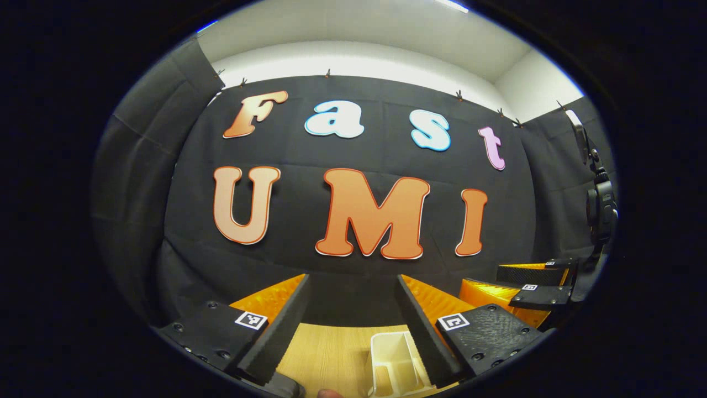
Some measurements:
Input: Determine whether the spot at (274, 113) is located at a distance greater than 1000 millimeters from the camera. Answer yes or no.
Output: no
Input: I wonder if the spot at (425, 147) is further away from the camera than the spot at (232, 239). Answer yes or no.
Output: yes
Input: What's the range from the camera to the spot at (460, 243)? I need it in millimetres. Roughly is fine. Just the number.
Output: 579
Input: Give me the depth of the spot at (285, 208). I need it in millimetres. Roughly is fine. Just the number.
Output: 562
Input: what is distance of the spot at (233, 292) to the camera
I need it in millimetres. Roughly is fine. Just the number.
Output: 529
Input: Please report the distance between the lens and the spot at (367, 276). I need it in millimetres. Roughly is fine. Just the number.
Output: 562
